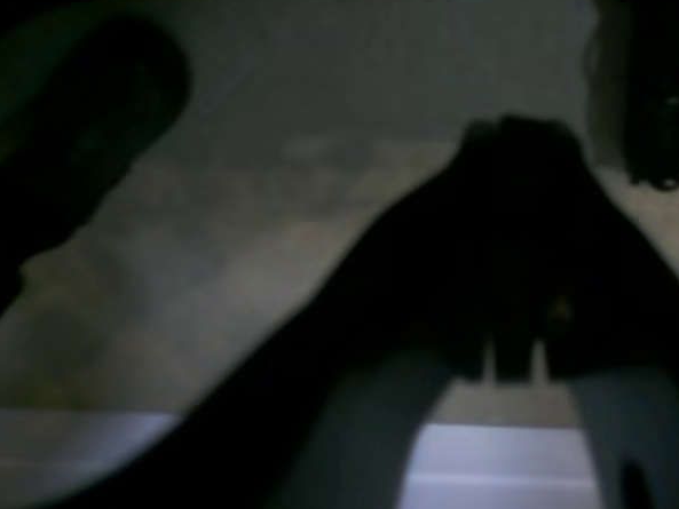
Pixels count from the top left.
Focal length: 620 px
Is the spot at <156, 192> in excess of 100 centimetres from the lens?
no
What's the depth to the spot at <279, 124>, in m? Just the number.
0.679
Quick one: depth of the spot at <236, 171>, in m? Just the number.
0.733
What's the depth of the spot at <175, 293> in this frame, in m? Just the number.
0.888
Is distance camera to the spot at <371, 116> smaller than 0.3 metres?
no
